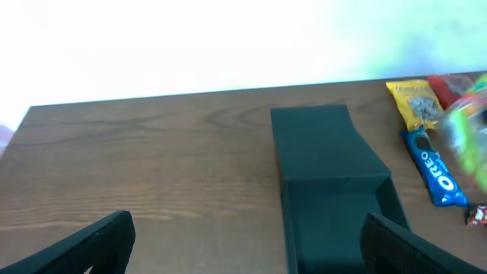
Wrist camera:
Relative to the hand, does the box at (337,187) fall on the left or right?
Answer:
right
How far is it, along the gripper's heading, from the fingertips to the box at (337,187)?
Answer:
32.3 centimeters
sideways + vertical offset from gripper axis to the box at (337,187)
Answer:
18.2 centimeters right / 23.1 centimeters down
